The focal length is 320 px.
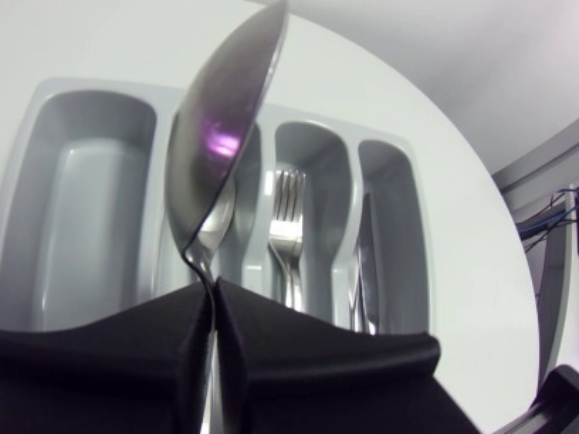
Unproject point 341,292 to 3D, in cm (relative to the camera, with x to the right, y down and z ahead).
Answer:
(3.8, 5.3, 22.3)

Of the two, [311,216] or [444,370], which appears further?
[444,370]

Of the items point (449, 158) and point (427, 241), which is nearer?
point (427, 241)

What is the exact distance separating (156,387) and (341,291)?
19.5 centimetres

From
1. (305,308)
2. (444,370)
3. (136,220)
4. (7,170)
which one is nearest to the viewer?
(7,170)

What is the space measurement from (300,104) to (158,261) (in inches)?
8.43

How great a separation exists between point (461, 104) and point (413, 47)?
0.699ft

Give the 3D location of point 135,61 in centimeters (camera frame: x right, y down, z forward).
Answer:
(-13.3, -14.2, 24.3)

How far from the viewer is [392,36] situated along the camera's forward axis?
0.430 metres

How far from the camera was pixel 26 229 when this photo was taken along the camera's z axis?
14.0cm

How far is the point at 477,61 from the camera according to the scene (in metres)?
0.470

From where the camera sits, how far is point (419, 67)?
49.3 cm

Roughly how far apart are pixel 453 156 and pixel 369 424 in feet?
1.381

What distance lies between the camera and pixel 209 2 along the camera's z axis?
0.309 m

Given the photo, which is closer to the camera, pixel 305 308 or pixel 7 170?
pixel 7 170

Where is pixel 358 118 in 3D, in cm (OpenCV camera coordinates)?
(7.6, -10.2, 32.8)

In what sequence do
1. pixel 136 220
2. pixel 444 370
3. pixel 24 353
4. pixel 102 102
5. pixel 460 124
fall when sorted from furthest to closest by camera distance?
pixel 460 124, pixel 444 370, pixel 136 220, pixel 102 102, pixel 24 353

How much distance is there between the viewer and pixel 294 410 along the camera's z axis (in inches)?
1.71

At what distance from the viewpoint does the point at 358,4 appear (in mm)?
376

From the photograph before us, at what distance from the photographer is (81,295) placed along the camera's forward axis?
0.170m

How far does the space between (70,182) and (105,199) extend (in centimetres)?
3.1

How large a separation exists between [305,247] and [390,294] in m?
0.082

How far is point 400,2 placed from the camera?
14.50 inches
